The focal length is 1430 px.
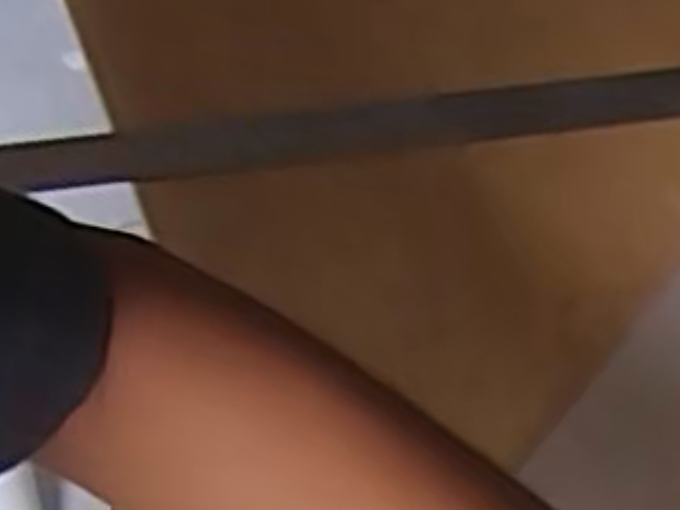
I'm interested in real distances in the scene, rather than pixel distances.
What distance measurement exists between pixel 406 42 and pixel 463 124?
75 millimetres

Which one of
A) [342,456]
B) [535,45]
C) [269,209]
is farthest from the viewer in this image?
[535,45]

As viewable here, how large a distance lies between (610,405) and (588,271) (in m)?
0.062

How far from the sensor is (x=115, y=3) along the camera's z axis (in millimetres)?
667

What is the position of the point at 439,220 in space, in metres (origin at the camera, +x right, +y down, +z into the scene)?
(0.037, -0.013, 0.538)

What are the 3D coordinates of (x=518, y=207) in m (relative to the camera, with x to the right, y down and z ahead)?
(0.068, -0.018, 0.541)

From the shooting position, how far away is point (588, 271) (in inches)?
20.19

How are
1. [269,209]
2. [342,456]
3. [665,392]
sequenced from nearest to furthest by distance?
1. [342,456]
2. [665,392]
3. [269,209]

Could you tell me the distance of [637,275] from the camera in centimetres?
51.0

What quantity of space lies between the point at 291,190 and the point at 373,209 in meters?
0.034

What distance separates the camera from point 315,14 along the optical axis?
2.140ft

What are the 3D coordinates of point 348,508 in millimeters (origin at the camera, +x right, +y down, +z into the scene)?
(2, 60, 343)

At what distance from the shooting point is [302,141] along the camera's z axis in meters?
0.587

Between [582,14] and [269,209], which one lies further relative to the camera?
[582,14]

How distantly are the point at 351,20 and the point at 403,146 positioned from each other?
95 mm

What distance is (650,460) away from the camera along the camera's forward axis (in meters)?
0.456

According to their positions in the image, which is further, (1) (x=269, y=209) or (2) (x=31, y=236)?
(1) (x=269, y=209)

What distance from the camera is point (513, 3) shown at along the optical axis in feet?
2.110

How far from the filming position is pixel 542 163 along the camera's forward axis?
55.8 centimetres

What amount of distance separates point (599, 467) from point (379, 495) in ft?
0.439

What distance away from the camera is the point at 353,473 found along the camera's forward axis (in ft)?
1.125

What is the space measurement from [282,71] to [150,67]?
0.060m

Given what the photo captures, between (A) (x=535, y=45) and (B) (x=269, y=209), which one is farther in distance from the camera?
(A) (x=535, y=45)
